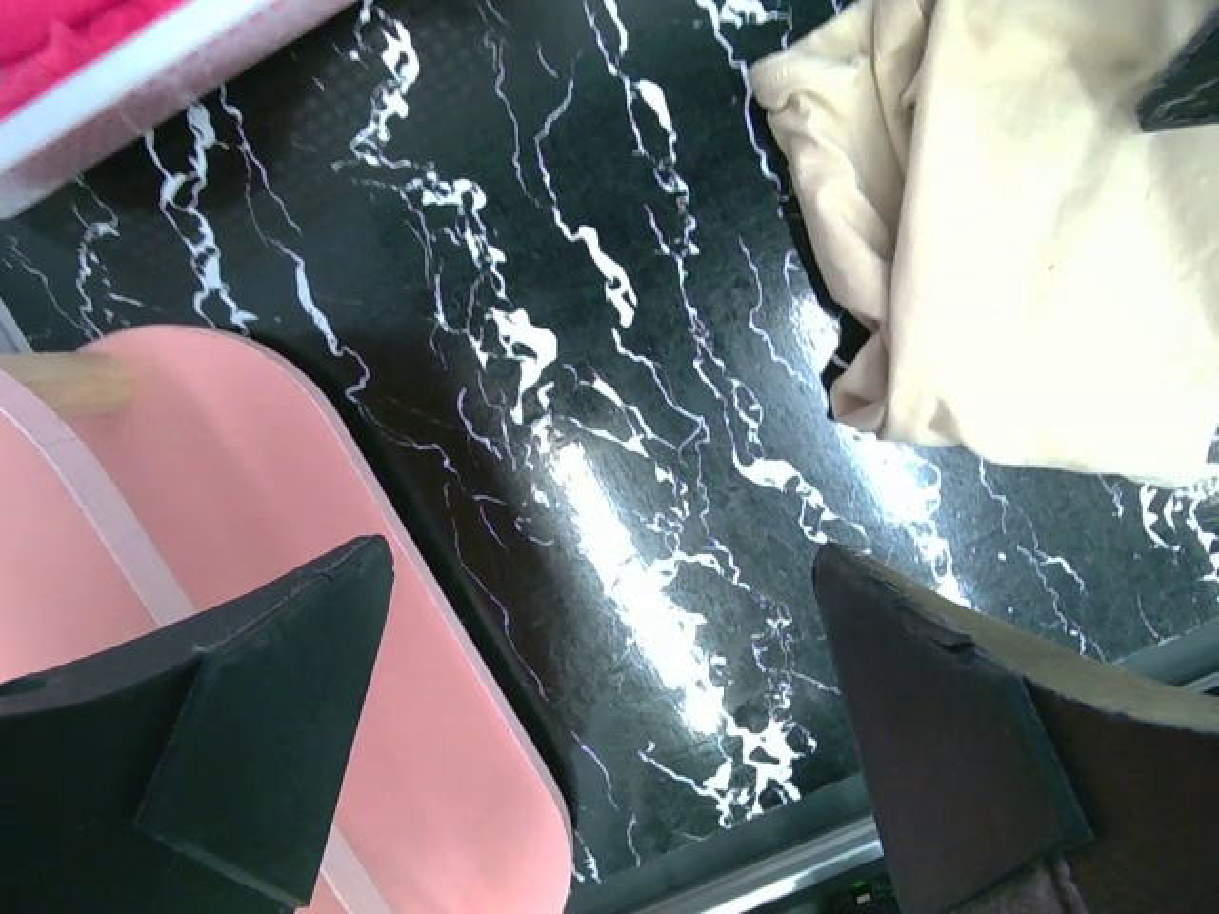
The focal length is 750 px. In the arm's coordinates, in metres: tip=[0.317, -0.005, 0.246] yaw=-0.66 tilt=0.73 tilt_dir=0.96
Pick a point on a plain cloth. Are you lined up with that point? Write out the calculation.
Plain cloth: pixel (1018, 242)
Where the gripper would land, going straight down: (627, 441)
Error right in the image ≈ 0.167 m
Error up in the image ≈ 0.094 m
Image right, in the arm's axes = (cos(yaw), sin(yaw)) = (cos(-0.66), sin(-0.66)) = (0.790, -0.613)
Image up, in the arm's axes = (-sin(yaw), cos(yaw)) = (0.613, 0.790)
Move = error right · image right + error up · image up = 0.167 · (0.790, -0.613) + 0.094 · (0.613, 0.790) = (0.190, -0.028) m
New position = tip + move = (0.317, -0.005) + (0.190, -0.028) = (0.507, -0.033) m
Length of the move = √(0.190² + (-0.028)²) = 0.192 m
Lined up (within 0.02 m)? 0.192 ≥ 0.02, so no
